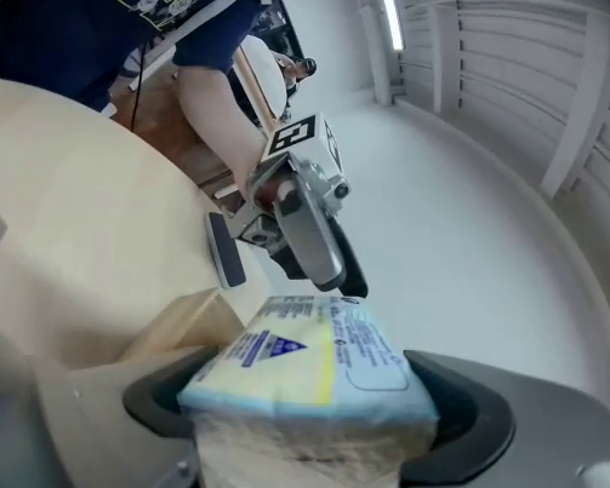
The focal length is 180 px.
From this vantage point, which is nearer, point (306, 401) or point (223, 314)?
point (306, 401)

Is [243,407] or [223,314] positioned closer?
[243,407]

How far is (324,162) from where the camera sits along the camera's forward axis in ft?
0.596

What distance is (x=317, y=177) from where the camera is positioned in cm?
17.9

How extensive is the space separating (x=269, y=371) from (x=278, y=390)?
11 millimetres

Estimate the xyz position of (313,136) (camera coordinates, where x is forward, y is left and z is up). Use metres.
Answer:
(0.166, -0.008, 0.104)

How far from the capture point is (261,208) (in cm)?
18.5

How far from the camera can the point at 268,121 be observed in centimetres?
138.7

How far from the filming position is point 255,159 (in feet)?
0.702

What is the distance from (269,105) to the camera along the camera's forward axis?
1349 mm

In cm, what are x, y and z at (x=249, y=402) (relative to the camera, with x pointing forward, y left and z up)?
(4.8, 2.0, -5.4)

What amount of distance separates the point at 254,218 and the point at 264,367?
0.156 meters

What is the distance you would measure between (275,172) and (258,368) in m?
0.163

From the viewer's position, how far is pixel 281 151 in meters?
0.175

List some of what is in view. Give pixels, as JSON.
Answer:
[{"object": "dark phone", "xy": [221, 247]}, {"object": "pack", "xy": [306, 363]}]

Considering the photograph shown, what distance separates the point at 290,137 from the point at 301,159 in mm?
35

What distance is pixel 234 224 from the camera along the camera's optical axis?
210mm
